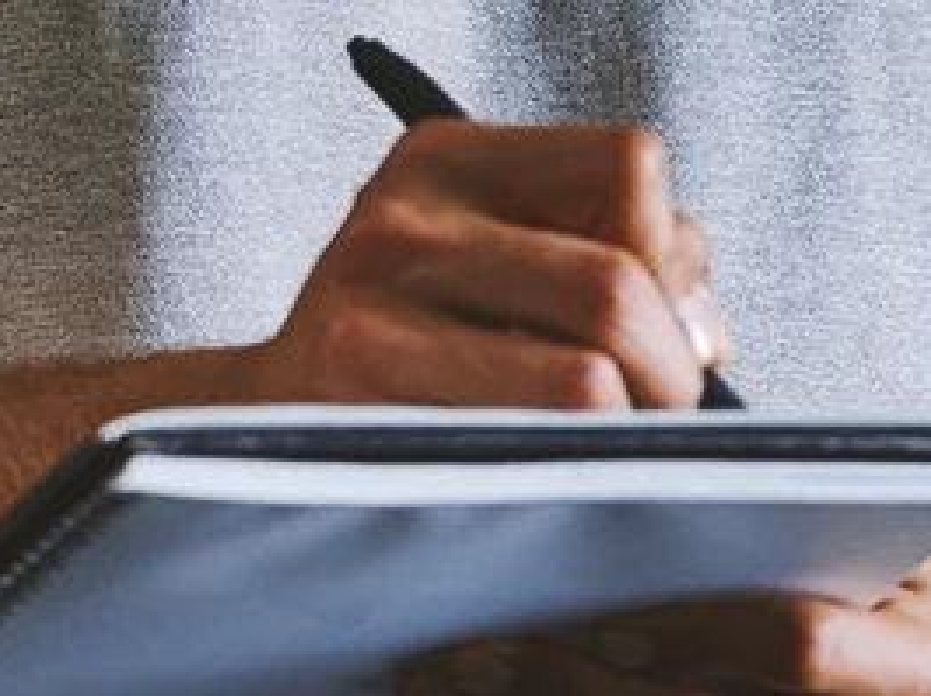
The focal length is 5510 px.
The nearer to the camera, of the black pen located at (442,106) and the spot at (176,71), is the black pen located at (442,106).
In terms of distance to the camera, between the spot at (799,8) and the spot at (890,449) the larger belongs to the spot at (799,8).
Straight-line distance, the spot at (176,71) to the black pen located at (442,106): 1.2 ft.
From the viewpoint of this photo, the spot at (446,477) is 3.5 ft away.
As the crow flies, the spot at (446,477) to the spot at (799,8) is 2.2 ft.
